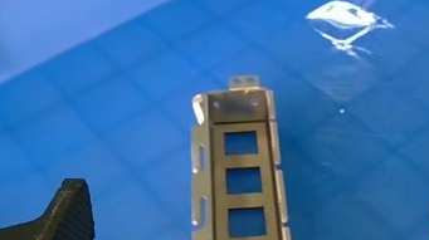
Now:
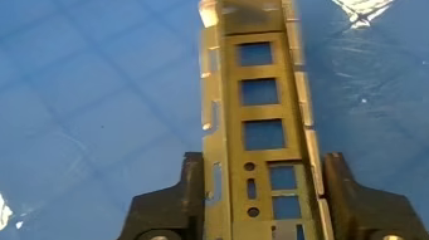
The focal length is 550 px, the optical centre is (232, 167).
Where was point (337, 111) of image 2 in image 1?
[320, 198]
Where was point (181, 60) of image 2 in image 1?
[178, 149]
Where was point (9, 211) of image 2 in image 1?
out of view
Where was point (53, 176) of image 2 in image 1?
out of view
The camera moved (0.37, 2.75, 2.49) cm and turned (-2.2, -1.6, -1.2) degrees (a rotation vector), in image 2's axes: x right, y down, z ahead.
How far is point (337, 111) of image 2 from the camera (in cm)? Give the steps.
Same point in image 1: (320, 198)
Lens distortion: small
Corrected for the turn = (320, 198) rotated by (2.2, 1.6, 1.2) degrees = (335, 179)
Shift in y = 179 - 111 = 68 px
Pixels from centre = 179 - 167 = 12 px
Depth = (focal length * move down - pixels from centre * move ahead) / shift = (550 * 2.75 - 12 * 2.49) / 68 = (1512.5 - 29.88) / 68 = 1482.62 / 68 = 21.8 cm
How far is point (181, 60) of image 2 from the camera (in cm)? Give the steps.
Same point in image 1: (178, 149)
Lens distortion: small
Corrected for the turn = (178, 149) rotated by (2.2, 1.6, 1.2) degrees = (194, 127)
Shift in y = 127 - 60 = 67 px
Pixels from centre = 127 - 167 = -40 px
Depth = (focal length * move down - pixels from centre * move ahead) / shift = (550 * 2.75 - (-40) * 2.49) / 67 = (1512.5 - (-99.6)) / 67 = 1612.1 / 67 = 24.1 cm
